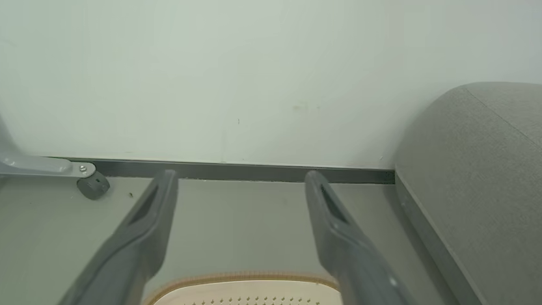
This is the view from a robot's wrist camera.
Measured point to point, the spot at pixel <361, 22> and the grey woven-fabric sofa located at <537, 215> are 41 cm apart.
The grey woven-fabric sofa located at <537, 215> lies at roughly 45 cm from the camera.
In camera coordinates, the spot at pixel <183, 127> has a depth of 67 cm.
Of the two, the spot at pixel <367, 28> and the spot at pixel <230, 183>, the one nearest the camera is the spot at pixel <367, 28>.
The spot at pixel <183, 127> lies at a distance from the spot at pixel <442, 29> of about 54 cm.
